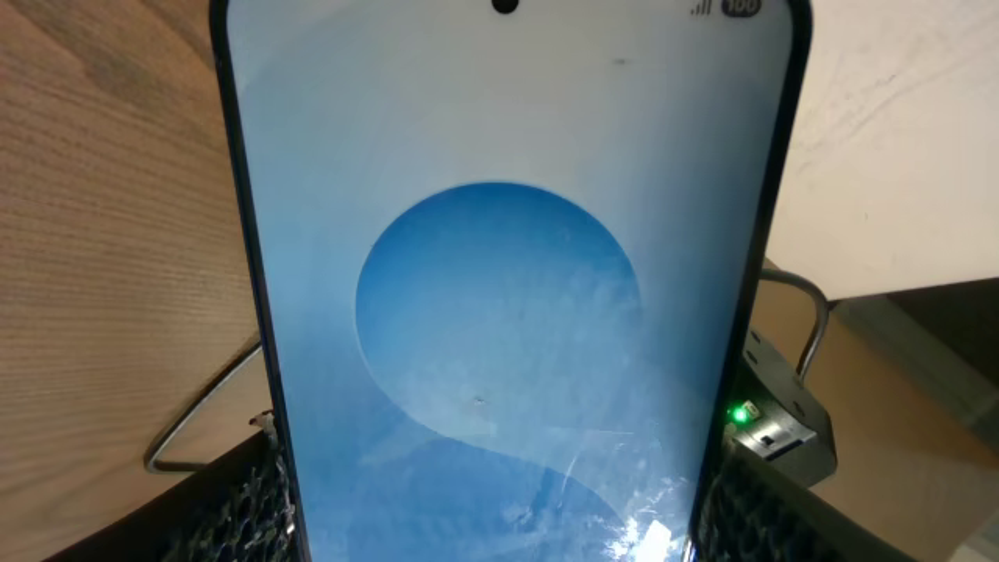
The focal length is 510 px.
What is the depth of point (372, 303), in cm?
7.9
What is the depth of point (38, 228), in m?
0.14
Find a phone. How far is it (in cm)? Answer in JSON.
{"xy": [508, 156], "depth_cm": 7.1}
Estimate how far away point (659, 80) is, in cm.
6.7
